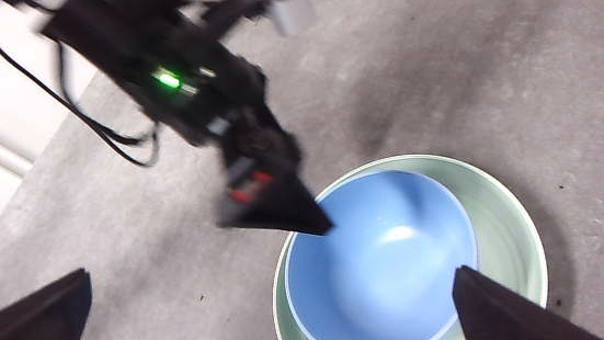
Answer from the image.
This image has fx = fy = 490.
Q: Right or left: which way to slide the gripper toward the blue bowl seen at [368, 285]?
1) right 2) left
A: 1) right
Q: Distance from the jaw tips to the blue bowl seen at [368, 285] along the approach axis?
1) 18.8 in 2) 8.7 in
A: 2) 8.7 in
